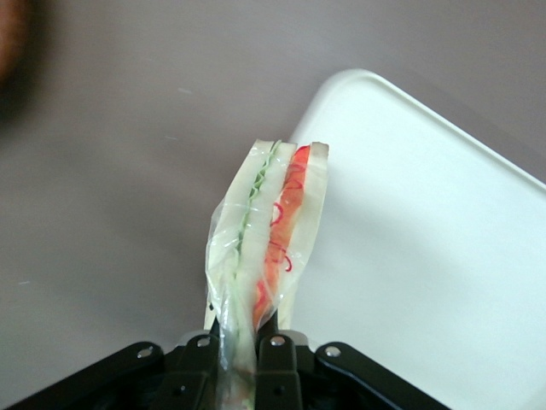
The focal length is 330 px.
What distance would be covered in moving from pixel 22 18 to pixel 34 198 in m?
0.159

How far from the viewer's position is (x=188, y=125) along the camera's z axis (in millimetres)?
292

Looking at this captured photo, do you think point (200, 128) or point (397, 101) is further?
point (200, 128)

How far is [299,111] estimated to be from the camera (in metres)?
0.283

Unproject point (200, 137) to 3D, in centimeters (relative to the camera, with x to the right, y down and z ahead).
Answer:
(-6.6, -6.4, 29.5)

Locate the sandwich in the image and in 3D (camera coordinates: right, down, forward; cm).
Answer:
(271, 226), at (-0.2, 0.8, 15.2)

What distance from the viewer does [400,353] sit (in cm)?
34.5

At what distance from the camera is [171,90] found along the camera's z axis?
284mm

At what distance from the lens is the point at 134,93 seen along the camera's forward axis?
0.287 metres

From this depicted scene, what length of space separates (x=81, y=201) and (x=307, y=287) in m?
0.237

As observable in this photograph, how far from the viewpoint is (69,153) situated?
12.05 inches

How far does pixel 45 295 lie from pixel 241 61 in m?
0.321

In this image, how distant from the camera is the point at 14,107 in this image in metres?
0.294

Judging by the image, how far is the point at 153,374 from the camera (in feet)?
0.346

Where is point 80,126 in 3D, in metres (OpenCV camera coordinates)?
(-0.176, -0.075, 0.298)

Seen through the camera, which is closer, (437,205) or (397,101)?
(397,101)

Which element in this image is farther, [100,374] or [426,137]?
[426,137]

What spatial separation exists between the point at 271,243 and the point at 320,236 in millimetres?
172
